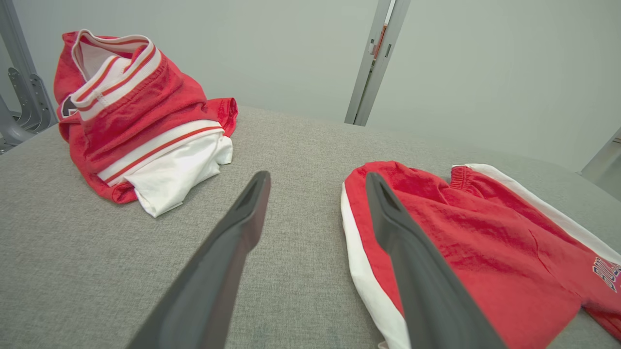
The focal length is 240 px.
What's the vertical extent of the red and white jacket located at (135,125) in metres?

0.114 m.

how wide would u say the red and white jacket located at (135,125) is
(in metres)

0.139 m.

